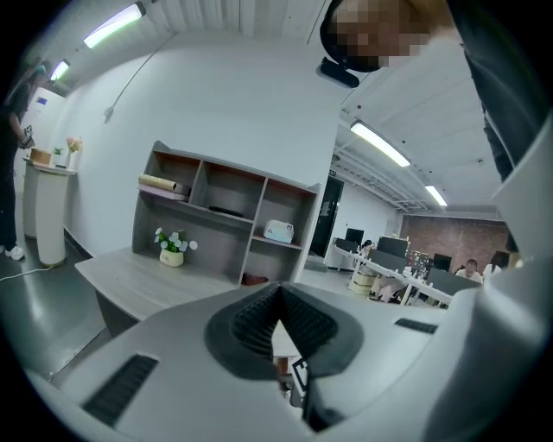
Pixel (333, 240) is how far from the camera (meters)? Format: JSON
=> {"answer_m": 3.550}
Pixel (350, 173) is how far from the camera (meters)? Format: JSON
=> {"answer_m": 3.232}
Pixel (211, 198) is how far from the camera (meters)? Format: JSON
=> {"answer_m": 0.613}
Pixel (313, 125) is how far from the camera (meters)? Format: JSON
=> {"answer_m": 0.673}
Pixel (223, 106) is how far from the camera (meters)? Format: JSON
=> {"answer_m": 0.570}
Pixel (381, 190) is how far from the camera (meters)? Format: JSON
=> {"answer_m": 3.436}
